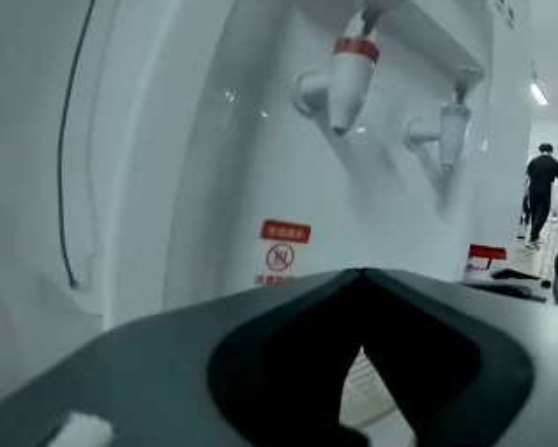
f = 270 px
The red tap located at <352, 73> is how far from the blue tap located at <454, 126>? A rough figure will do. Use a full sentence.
Taking depth into account, the blue tap located at <454, 126> and the red tap located at <352, 73> are 11 cm apart.
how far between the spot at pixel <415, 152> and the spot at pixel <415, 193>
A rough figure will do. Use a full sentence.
The straight-line distance between the spot at pixel <415, 152> and the spot at pixel <415, 193> is 4 cm.
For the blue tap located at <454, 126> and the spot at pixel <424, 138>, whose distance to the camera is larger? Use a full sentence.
When the blue tap located at <454, 126> and the spot at pixel <424, 138> are compared by camera distance, the farther is the spot at pixel <424, 138>.
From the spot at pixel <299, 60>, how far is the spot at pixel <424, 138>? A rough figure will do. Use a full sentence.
The actual distance between the spot at pixel <299, 60> and the spot at pixel <424, 138> is close to 13 cm.
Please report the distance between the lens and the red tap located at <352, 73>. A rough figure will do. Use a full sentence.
The camera is separated from the red tap located at <352, 73> by 12 cm.
